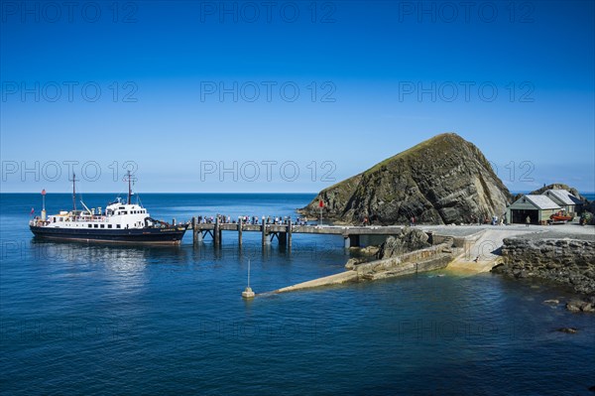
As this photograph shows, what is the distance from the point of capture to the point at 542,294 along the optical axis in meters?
41.1

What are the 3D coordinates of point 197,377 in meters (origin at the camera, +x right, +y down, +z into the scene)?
(-5.33, 9.61, 25.69)

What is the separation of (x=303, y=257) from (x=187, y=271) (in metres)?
16.5

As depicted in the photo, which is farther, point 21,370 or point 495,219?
point 495,219

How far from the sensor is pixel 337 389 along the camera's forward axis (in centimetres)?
2395

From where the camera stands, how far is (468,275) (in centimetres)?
4884

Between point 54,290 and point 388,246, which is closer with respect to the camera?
point 54,290

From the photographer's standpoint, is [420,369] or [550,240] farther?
[550,240]

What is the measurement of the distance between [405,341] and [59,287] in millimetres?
34913

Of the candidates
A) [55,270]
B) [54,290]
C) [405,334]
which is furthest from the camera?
[55,270]

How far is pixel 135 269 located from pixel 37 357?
30281mm

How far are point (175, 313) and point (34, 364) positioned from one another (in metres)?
11.7

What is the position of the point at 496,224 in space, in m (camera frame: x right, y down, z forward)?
(28.79, 3.88, 69.50)

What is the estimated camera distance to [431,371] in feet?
84.8

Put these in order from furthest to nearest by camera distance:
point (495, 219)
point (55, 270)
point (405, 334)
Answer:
point (495, 219)
point (55, 270)
point (405, 334)

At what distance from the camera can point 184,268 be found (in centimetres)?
5831

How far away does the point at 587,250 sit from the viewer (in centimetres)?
4616

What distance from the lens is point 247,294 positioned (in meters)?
41.7

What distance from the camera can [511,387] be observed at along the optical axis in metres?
23.9

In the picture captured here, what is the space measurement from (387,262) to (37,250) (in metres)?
56.0

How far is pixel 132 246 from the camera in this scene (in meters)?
78.9

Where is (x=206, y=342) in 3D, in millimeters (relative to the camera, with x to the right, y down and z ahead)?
(-5831, 9304, 30844)

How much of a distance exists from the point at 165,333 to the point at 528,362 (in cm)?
2276
